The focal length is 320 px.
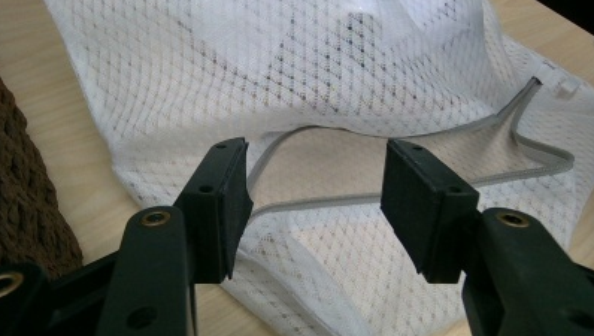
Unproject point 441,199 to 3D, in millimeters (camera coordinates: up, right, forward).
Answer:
(-7, 34, 77)

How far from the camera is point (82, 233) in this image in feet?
0.488

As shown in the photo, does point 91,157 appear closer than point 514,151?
Yes

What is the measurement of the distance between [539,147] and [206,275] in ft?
0.818

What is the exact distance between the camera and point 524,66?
296 mm

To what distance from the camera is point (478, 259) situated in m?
0.075

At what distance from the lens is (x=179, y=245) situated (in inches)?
2.50

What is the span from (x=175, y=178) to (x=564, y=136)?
287mm

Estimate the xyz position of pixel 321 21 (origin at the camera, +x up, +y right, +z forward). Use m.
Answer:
(0.075, 0.013, 0.165)

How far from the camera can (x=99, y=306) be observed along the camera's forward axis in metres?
0.064

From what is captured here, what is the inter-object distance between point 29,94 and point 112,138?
6.8cm

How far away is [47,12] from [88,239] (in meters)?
0.185

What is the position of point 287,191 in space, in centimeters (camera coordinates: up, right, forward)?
(-1.3, -0.6, 18.3)

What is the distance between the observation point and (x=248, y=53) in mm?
168

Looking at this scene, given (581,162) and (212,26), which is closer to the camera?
(212,26)

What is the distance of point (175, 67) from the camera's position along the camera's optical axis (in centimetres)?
17.0

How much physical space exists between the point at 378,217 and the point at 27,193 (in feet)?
0.534

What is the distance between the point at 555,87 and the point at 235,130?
0.952 ft

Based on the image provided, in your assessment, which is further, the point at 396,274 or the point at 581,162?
the point at 581,162

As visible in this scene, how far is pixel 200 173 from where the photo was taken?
0.279 feet

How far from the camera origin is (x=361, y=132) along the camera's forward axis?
0.191 metres
